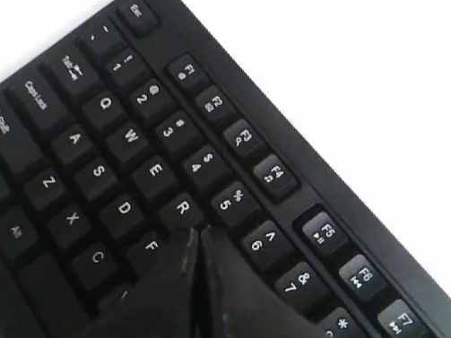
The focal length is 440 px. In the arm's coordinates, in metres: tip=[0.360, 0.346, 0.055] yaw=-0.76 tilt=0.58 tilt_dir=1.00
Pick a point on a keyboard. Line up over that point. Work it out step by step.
Keyboard: pixel (133, 135)
Where the gripper would land: (209, 274)
Gap right in the picture: about -0.033 m
Gap up in the picture: about 0.055 m
Picture right, in the arm's axes = (cos(yaw), sin(yaw)) = (cos(-0.76), sin(-0.76)) = (0.725, -0.689)
Picture up, in the arm's axes = (-sin(yaw), cos(yaw)) = (0.689, 0.725)
Move = gap right * picture right + gap up * picture up = -0.033 * (0.725, -0.689) + 0.055 * (0.689, 0.725) = (0.014, 0.063) m
Target = tip + move = (0.360, 0.346) + (0.014, 0.063) = (0.374, 0.409) m
Distance to move = sqrt(0.014^2 + 0.063^2) = 0.065 m
Lined up before the move (within 0.02 m)? 0.065 >= 0.02, so no
